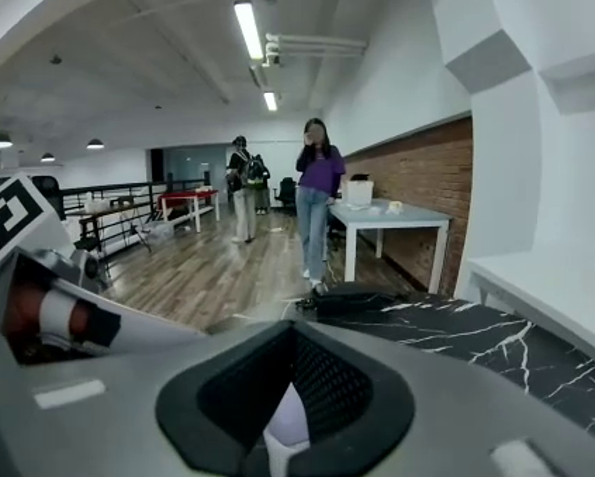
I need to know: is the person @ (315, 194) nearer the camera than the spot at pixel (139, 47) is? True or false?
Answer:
True.
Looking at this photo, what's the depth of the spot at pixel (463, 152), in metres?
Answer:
1.064 m, roughly.
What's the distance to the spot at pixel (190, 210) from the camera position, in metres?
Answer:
Its depth is about 4.389 m.
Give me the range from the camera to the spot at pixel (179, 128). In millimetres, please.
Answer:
It's 4636 mm away.
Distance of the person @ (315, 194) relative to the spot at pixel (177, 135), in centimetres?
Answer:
Close to 495.2 cm.
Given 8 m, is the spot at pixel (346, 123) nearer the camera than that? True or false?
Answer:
True.
